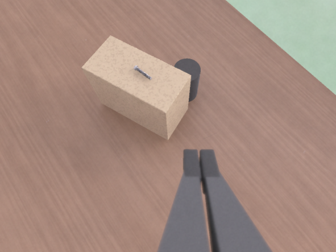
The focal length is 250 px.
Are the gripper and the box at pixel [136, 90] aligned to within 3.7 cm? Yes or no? No
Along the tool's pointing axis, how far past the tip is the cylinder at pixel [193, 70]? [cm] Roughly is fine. 25 cm
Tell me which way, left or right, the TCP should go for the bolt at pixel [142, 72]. Left
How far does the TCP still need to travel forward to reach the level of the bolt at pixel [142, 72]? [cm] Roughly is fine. 19 cm
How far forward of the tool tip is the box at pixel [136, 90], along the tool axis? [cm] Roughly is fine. 18 cm
